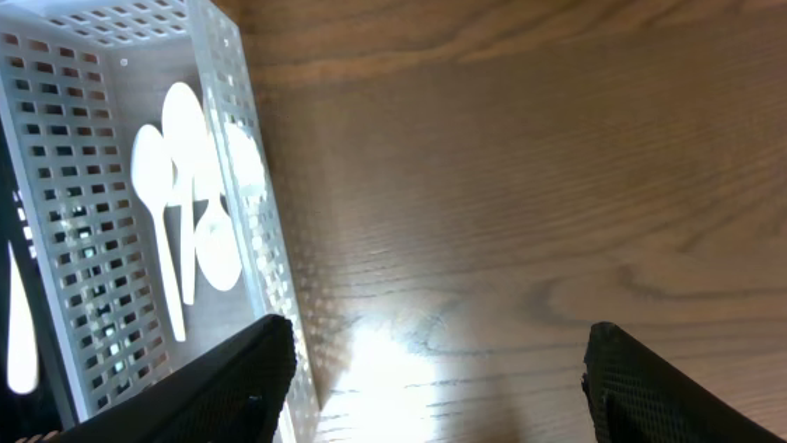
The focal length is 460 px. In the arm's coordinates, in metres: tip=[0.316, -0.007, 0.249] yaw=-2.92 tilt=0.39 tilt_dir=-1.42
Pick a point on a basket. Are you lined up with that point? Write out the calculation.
Basket: pixel (77, 107)
Spot straight below the gripper: (428, 220)
Error right in the image ≈ -0.240 m
Error up in the image ≈ 0.080 m
Image right, in the arm's axes = (cos(yaw), sin(yaw)) = (cos(-2.92), sin(-2.92)) = (-0.976, -0.220)
Image up, in the arm's axes = (-sin(yaw), cos(yaw)) = (0.220, -0.976)
Move = error right × image right + error up × image up = -0.240 × (-0.976, -0.220) + 0.080 × (0.220, -0.976) = (0.252, -0.025) m
New position = tip + move = (0.316, -0.007) + (0.252, -0.025) = (0.568, -0.032) m
Distance to move = √(0.252² + (-0.025)²) = 0.253 m
Lined up (within 0.02 m)? 0.253 ≥ 0.02, so no
